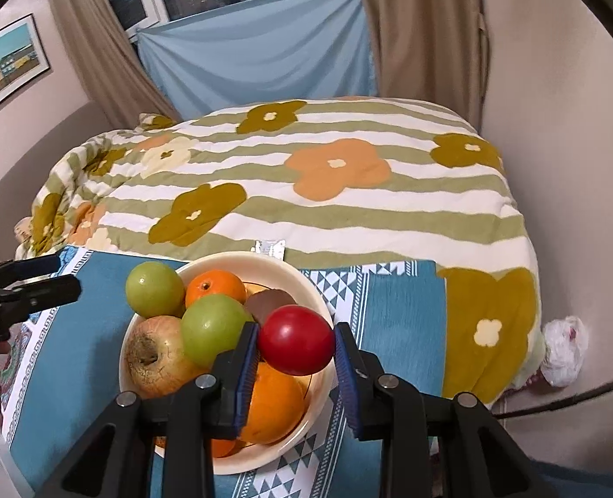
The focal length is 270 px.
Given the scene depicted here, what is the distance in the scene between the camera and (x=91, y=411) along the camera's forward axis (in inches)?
7.36

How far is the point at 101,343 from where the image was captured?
247 millimetres

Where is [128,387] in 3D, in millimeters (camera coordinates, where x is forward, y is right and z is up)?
(176, -159, -123)

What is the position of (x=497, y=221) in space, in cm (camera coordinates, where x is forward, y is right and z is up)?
(46.6, 41.0, 6.4)

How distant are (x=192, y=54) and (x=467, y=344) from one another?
1722 millimetres

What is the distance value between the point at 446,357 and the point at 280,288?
0.301 meters

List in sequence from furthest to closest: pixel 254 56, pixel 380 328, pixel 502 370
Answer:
pixel 254 56 → pixel 502 370 → pixel 380 328

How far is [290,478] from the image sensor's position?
0.146m

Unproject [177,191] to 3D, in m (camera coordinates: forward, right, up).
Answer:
(0.778, -0.413, 0.190)

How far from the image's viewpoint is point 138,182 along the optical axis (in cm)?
88.7

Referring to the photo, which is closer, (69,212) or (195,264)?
(195,264)

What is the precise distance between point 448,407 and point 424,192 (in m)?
0.594

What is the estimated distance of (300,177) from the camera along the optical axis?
689mm

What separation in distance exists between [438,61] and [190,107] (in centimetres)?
141.6

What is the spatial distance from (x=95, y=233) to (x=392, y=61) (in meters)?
1.397

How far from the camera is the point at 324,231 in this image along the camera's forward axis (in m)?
0.568

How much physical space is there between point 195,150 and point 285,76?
0.686m

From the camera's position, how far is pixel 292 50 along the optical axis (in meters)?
1.097

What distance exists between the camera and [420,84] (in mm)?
990

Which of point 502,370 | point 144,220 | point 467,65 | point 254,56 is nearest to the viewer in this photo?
point 502,370

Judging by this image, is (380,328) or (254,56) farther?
(254,56)

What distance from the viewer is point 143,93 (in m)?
1.241

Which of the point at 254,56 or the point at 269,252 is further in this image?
the point at 254,56
